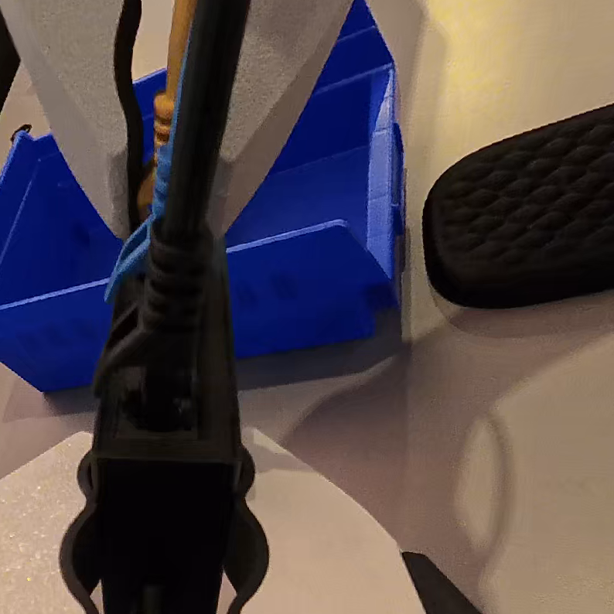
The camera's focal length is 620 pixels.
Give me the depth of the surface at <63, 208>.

57.1 centimetres.

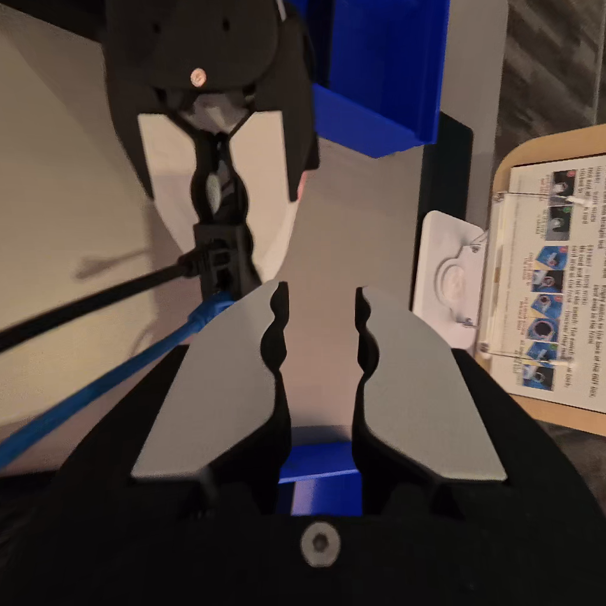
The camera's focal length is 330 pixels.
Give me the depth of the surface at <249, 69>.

14.7 centimetres.

